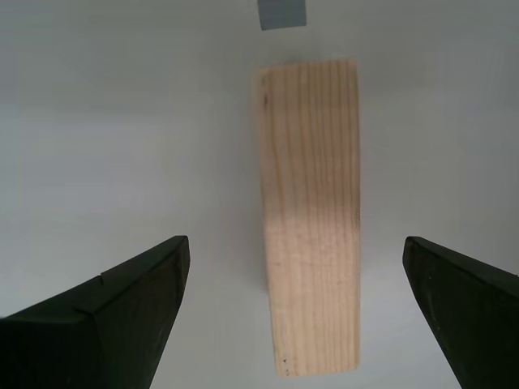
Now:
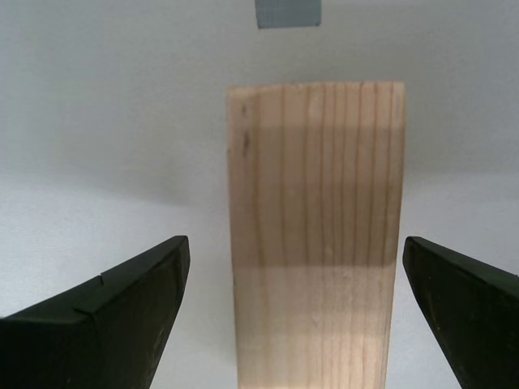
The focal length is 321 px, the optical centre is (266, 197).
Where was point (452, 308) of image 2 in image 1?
on the gripper
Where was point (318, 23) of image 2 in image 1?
[304, 24]
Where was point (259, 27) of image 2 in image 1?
[263, 29]
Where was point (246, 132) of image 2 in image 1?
[265, 96]
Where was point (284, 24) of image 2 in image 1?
[280, 25]
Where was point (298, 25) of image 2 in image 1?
[291, 25]
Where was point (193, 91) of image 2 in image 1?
[216, 78]
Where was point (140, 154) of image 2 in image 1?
[178, 128]
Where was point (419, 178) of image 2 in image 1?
[387, 134]
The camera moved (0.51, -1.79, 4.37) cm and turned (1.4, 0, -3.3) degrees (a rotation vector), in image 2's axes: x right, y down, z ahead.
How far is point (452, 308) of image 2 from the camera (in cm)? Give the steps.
Match in image 1: it moves with the camera, so can't triangulate
Depth by eye ≈ 8.1 cm
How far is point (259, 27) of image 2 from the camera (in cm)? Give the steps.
Match in image 1: (263, 29)
Lens distortion: small
With the camera's turn undone = (263, 29) rotated by (-1.4, 0, 3.3) degrees = (272, 39)
Shift in x = 272 - 259 = 13 px
Pixels from centre = 272 - 266 = 6 px
Depth = (focal length · move right - pixels from centre · move ahead) / shift = (321 · 0.51 - 6 · 4.37) / 13 = (163.71 - 26.22) / 13 = 137.49 / 13 = 10.6 cm
